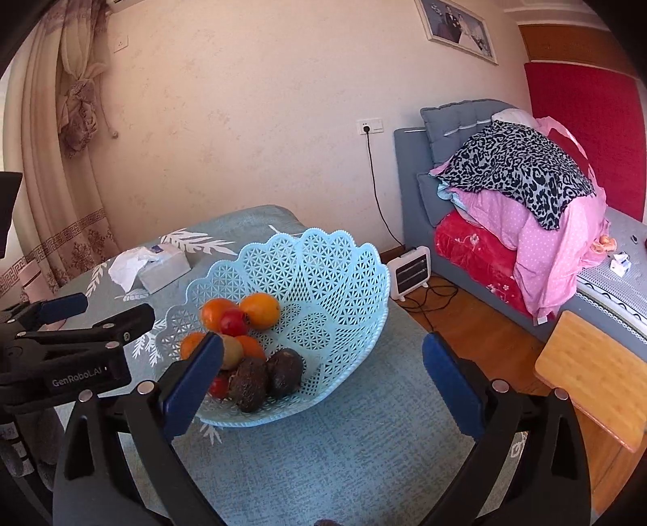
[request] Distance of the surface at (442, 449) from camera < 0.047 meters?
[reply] no
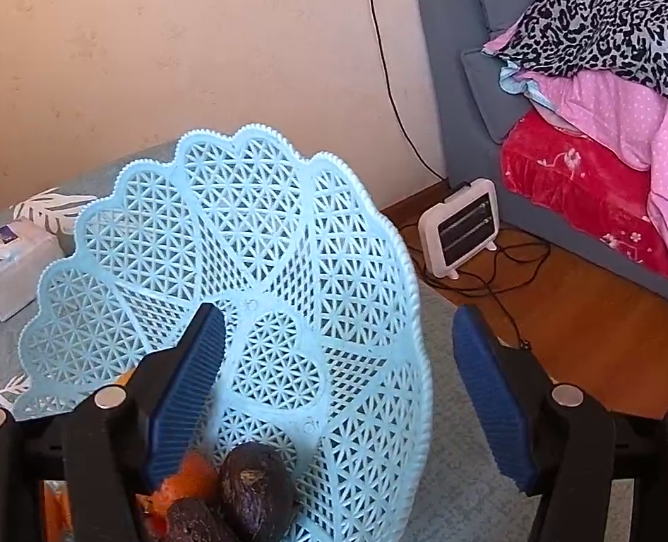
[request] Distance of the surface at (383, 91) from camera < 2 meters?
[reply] yes
